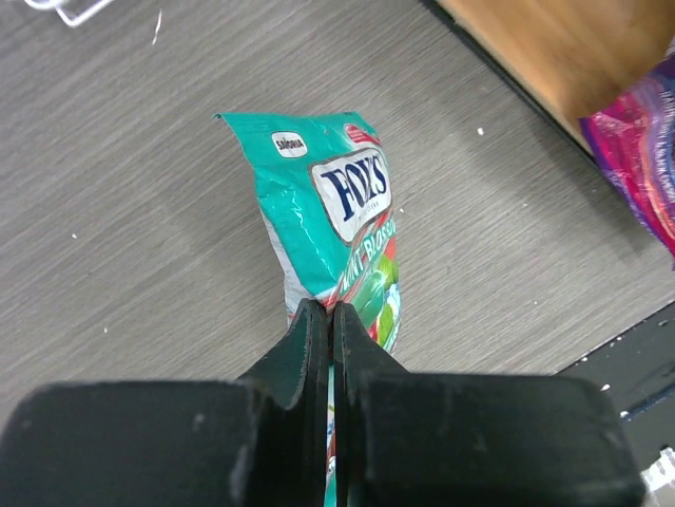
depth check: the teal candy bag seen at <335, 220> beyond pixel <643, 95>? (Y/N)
N
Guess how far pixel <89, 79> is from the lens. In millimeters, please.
288 mm
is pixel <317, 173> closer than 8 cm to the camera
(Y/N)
N
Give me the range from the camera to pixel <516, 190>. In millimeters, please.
304 mm
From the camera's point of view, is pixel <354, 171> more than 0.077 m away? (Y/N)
Y
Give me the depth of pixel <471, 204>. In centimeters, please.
30.4 cm
